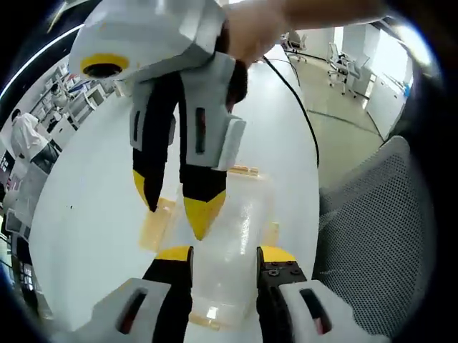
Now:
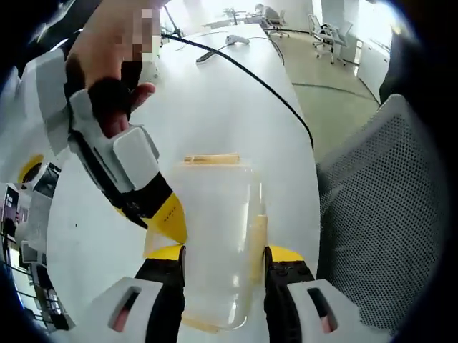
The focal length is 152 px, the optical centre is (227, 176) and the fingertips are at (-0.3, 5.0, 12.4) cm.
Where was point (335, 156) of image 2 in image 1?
[338, 182]
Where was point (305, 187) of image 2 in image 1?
[308, 206]
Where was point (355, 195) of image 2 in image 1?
[351, 218]
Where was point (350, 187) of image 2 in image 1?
[347, 210]
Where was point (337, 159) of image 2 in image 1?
[339, 185]
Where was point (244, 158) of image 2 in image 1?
[261, 173]
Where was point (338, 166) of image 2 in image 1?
[339, 191]
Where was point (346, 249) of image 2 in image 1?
[339, 266]
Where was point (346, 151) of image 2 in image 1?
[348, 179]
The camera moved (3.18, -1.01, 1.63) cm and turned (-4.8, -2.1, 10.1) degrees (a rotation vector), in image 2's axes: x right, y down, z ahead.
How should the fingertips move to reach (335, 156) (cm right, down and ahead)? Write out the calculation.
Match in image 1: (338, 182)
Lens distortion: too large to triangulate
Depth ≈ 17.2 cm
Right of the camera ≈ 15.2 cm
Down from the camera ≈ -2.8 cm
Offset = (right, down, depth) − fingertips = (15.2, -2.8, 17.2) − (-0.3, 5.0, 12.4) = (15.5, -7.8, 4.8) cm
Would the fingertips close on that exact spot? no
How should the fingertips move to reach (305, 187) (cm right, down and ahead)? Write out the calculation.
Match in image 1: (308, 206)
Lens distortion: too large to triangulate
Depth ≈ 19.9 cm
Right of the camera ≈ 11.3 cm
Down from the camera ≈ 1.6 cm
Offset = (right, down, depth) − fingertips = (11.3, 1.6, 19.9) − (-0.3, 5.0, 12.4) = (11.6, -3.4, 7.5) cm
Would the fingertips close on that exact spot? no
